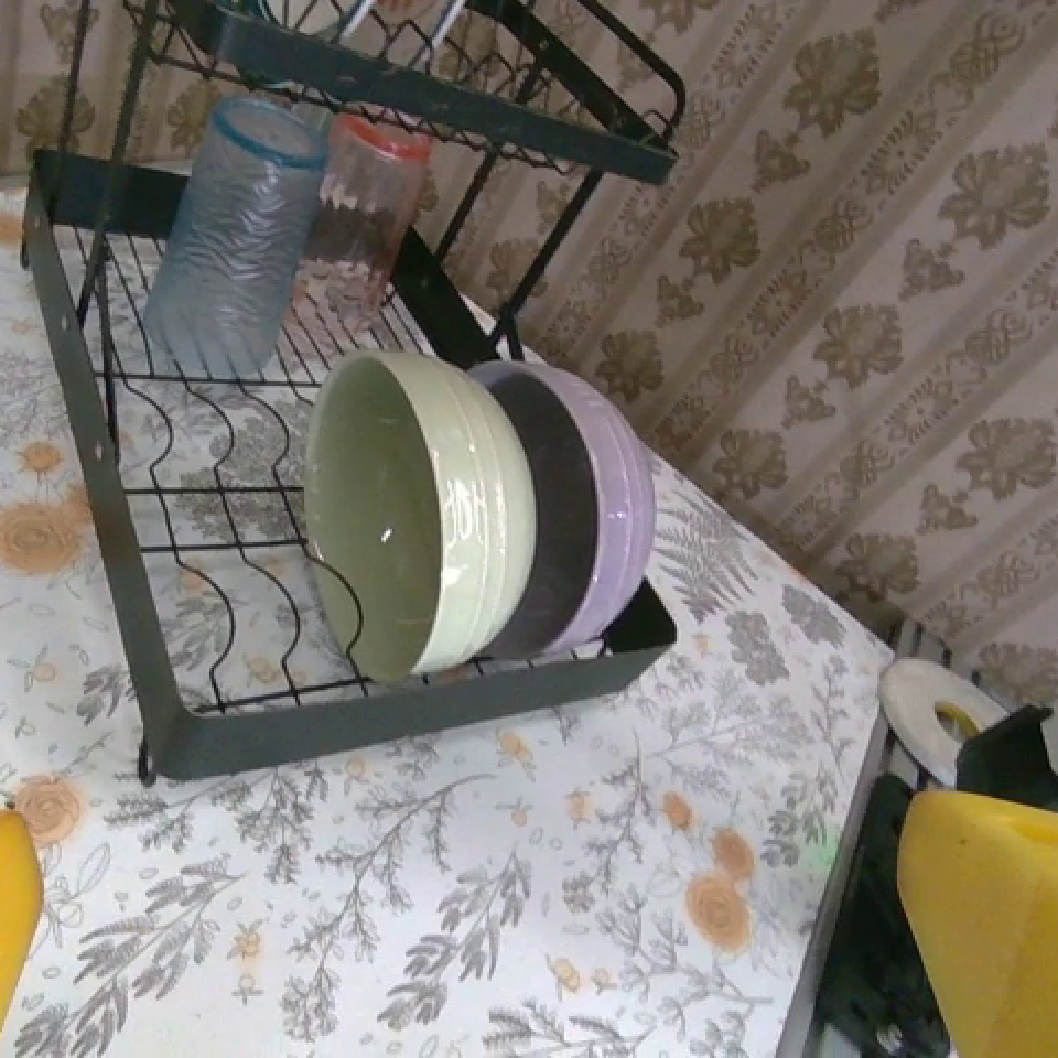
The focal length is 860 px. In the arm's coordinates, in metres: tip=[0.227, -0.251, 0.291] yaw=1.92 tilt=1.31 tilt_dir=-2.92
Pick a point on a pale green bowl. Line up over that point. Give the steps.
Pale green bowl: at (417, 519)
Spot straight below the gripper: below the image
Gap right in the image ~ 0.067 m
Gap up in the image ~ 0.281 m
Image right, in the arm's axes = (cos(yaw), sin(yaw)) = (cos(1.92), sin(1.92)) = (-0.342, 0.940)
Image up, in the arm's axes = (-sin(yaw), cos(yaw)) = (-0.940, -0.342)
Move = gap right * image right + gap up * image up = 0.067 * (-0.342, 0.940) + 0.281 * (-0.940, -0.342) = (-0.287, -0.033) m
Target = tip + move = (0.227, -0.251) + (-0.287, -0.033) = (-0.060, -0.284) m
Distance to move = sqrt((-0.287)**2 + (-0.033)**2) = 0.289 m
Lined up already (within 0.02 m)? 0.289 >= 0.02, so no
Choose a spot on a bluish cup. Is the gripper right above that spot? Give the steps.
Bluish cup: at (230, 243)
Spot straight below the gripper: below the image
Gap right in the image ~ -0.064 m
Gap up in the image ~ 0.412 m
Image right, in the arm's axes = (cos(yaw), sin(yaw)) = (cos(1.92), sin(1.92)) = (-0.342, 0.940)
Image up, in the arm's axes = (-sin(yaw), cos(yaw)) = (-0.940, -0.342)
Move = gap right * image right + gap up * image up = -0.064 * (-0.342, 0.940) + 0.412 * (-0.940, -0.342) = (-0.365, -0.201) m
Target = tip + move = (0.227, -0.251) + (-0.365, -0.201) = (-0.138, -0.452) m
Distance to move = sqrt((-0.365)**2 + (-0.201)**2) = 0.417 m
Lined up (within 0.02 m)? 0.417 >= 0.02, so no
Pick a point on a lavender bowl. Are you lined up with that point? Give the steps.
Lavender bowl: at (605, 497)
Spot straight below the gripper: below the image
Gap right in the image ~ 0.128 m
Gap up in the image ~ 0.246 m
Image right, in the arm's axes = (cos(yaw), sin(yaw)) = (cos(1.92), sin(1.92)) = (-0.342, 0.940)
Image up, in the arm's axes = (-sin(yaw), cos(yaw)) = (-0.940, -0.342)
Move = gap right * image right + gap up * image up = 0.128 * (-0.342, 0.940) + 0.246 * (-0.940, -0.342) = (-0.275, 0.036) m
Target = tip + move = (0.227, -0.251) + (-0.275, 0.036) = (-0.048, -0.215) m
Distance to move = sqrt((-0.275)**2 + 0.036**2) = 0.277 m
Lined up (within 0.02 m)? 0.277 >= 0.02, so no
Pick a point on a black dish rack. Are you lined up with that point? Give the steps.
Black dish rack: at (397, 706)
Spot straight below the gripper: below the image
Gap right in the image ~ 0.069 m
Gap up in the image ~ 0.179 m
Image right, in the arm's axes = (cos(yaw), sin(yaw)) = (cos(1.92), sin(1.92)) = (-0.342, 0.940)
Image up, in the arm's axes = (-sin(yaw), cos(yaw)) = (-0.940, -0.342)
Move = gap right * image right + gap up * image up = 0.069 * (-0.342, 0.940) + 0.179 * (-0.940, -0.342) = (-0.192, 0.004) m
Target = tip + move = (0.227, -0.251) + (-0.192, 0.004) = (0.035, -0.247) m
Distance to move = sqrt((-0.192)**2 + 0.004**2) = 0.192 m
Lined up (within 0.02 m)? 0.192 >= 0.02, so no
